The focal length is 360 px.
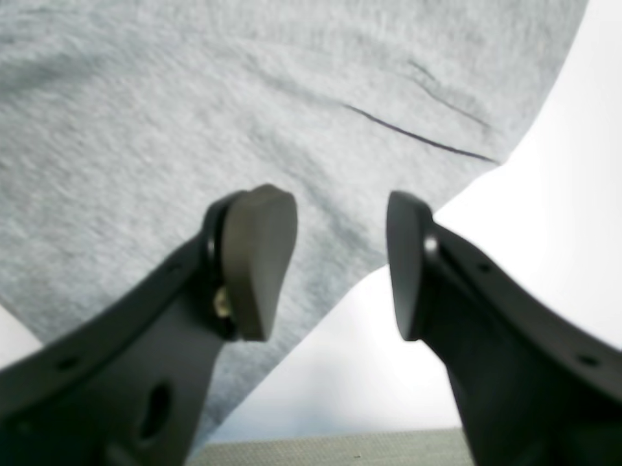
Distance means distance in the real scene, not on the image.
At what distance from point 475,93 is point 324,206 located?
100mm

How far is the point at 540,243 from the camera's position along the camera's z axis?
196 millimetres

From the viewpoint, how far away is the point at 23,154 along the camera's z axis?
0.452ft

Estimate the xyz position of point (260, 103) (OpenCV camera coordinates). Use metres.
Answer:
(-0.022, -0.057, 0.157)

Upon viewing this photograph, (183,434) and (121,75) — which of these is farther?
(121,75)

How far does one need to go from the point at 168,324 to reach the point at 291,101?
0.390 ft

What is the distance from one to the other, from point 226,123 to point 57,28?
0.066 meters

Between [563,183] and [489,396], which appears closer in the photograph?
[489,396]

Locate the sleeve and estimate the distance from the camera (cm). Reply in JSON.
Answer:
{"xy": [111, 130], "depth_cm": 14.4}

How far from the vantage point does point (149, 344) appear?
6.6cm

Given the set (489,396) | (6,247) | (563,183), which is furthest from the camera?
(563,183)

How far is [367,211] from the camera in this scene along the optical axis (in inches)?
6.54

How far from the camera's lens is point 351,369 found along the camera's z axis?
173 mm

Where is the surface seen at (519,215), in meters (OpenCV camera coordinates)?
(0.117, -0.010, 0.192)

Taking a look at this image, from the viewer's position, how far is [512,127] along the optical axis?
18.6cm

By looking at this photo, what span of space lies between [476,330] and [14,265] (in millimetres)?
160

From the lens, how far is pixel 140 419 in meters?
0.065

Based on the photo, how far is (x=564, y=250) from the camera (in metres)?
0.200
